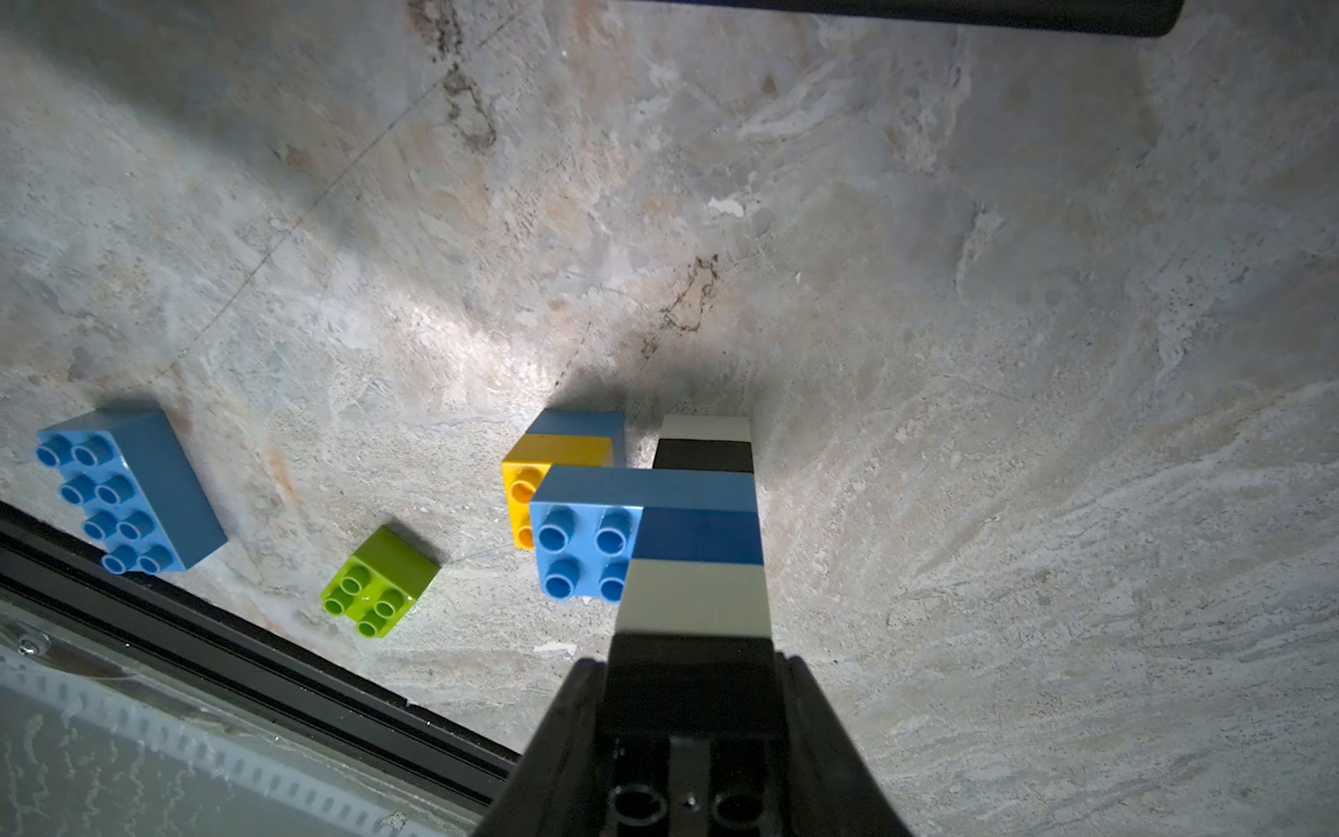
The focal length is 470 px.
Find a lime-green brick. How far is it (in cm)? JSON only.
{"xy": [379, 585], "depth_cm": 20.3}
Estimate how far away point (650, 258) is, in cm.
16.0
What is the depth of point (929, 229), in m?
0.154
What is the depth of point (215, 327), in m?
0.176
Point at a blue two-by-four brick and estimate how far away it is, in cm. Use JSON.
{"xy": [155, 530], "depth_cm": 19.5}
